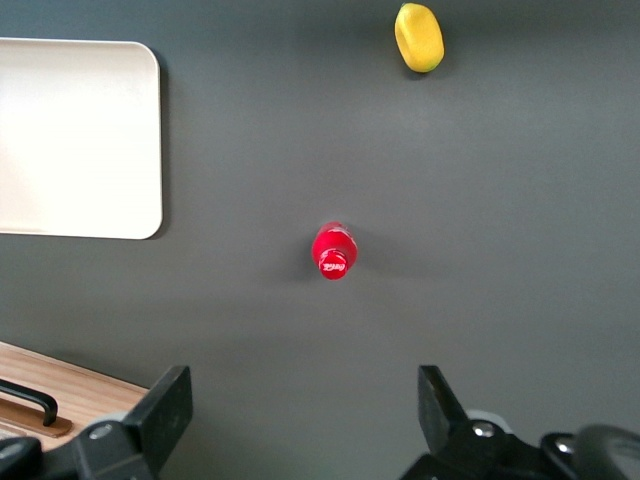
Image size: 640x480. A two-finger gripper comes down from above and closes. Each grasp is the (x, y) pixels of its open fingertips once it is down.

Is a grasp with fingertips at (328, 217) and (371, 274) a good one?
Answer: No

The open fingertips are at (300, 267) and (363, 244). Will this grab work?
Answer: Yes

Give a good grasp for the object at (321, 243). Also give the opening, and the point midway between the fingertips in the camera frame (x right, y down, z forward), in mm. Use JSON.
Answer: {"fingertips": [[315, 227], [355, 285]], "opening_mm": 78, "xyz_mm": [12, 18, 424]}

